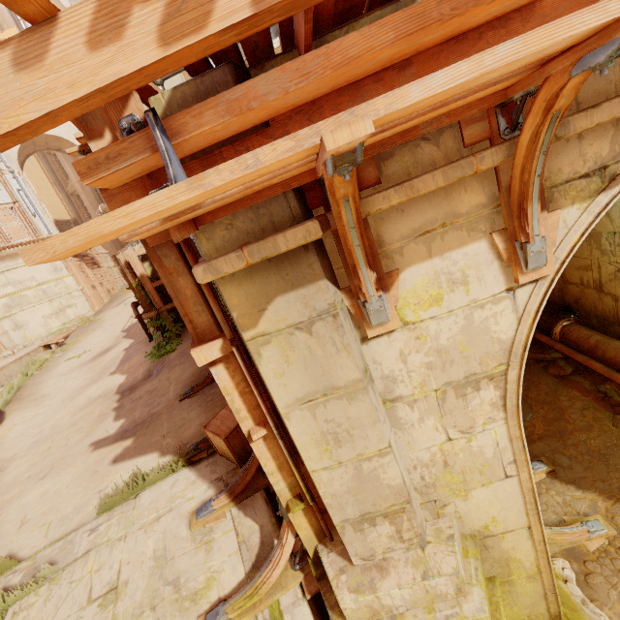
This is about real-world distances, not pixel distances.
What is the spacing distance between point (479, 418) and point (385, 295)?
4.64ft

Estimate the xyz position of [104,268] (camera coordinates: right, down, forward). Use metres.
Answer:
(-15.43, -3.09, 23.23)

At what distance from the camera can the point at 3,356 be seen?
1444 centimetres

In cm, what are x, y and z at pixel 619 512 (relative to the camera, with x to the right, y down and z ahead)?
(459, 301, 460)

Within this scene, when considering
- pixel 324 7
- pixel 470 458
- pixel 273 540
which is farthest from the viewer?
pixel 273 540

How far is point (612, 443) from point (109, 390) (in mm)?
11549

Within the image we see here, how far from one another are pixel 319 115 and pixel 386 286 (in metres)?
1.15

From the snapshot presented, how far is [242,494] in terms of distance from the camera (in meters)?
4.28

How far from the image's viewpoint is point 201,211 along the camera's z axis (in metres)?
1.74

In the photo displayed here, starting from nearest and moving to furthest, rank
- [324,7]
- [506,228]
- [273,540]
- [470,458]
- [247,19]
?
[247,19] → [324,7] → [506,228] → [470,458] → [273,540]

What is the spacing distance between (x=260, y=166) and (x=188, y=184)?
29 cm

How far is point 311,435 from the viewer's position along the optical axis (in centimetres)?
241

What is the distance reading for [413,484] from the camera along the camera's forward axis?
2.83 meters

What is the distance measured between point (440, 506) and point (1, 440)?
1179cm

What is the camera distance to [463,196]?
2092 millimetres

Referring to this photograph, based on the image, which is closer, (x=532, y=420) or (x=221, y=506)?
(x=221, y=506)

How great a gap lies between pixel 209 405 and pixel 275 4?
6343mm

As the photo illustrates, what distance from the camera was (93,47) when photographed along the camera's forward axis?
1.20 meters

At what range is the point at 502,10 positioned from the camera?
1519mm

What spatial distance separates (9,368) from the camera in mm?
12047

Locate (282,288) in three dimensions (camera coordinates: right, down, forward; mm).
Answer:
(-184, -145, 2061)

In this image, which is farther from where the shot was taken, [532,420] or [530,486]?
[532,420]

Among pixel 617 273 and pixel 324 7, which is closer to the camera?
pixel 324 7
